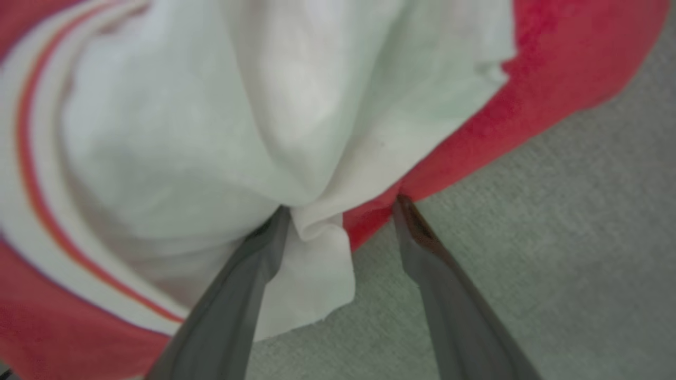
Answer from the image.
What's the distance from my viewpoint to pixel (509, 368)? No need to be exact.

It's roughly 5 centimetres from the lens.

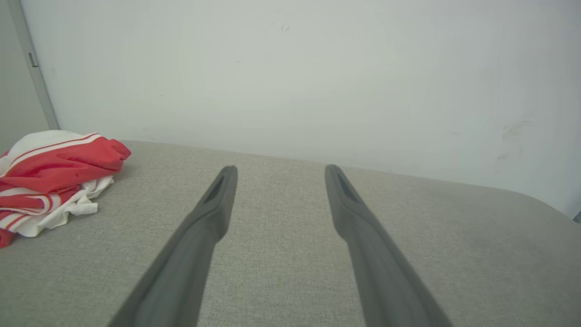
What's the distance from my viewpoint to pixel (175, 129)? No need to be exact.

It's roughly 66 centimetres from the lens.

